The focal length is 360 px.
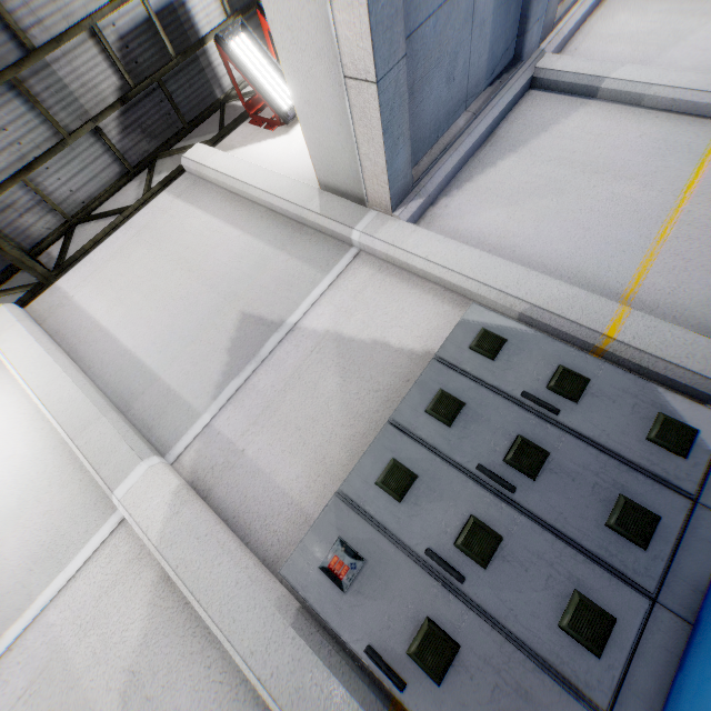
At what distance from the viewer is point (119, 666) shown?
3062mm

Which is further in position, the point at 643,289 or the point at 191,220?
the point at 191,220

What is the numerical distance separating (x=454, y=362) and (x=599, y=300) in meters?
1.72

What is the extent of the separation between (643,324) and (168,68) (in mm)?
8338

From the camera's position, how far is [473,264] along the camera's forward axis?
400 centimetres

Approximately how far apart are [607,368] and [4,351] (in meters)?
7.00

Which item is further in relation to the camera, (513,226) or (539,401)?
(513,226)

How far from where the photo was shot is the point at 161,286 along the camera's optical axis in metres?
5.14

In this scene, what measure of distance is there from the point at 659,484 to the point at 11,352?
23.3 feet

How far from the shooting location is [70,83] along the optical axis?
5543 millimetres

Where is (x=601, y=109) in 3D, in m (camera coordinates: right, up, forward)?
(3.53, 3.53, 5.10)

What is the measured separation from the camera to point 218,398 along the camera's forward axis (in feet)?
13.4

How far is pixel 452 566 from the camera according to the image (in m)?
2.42

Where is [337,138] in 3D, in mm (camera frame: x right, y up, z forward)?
(-220, 2601, 4258)

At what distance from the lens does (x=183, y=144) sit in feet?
22.7

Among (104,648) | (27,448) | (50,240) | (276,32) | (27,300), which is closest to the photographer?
(104,648)

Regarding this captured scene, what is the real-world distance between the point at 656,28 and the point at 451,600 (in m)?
8.74

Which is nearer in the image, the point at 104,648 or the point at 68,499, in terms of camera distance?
the point at 104,648

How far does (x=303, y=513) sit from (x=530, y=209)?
4454 millimetres

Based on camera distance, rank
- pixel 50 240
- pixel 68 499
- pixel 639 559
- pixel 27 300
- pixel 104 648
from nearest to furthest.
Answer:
pixel 639 559, pixel 104 648, pixel 68 499, pixel 27 300, pixel 50 240

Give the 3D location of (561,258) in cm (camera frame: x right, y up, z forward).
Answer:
(237, 112, 409)

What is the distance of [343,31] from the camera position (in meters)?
3.05

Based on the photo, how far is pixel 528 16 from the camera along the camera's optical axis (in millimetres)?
4961
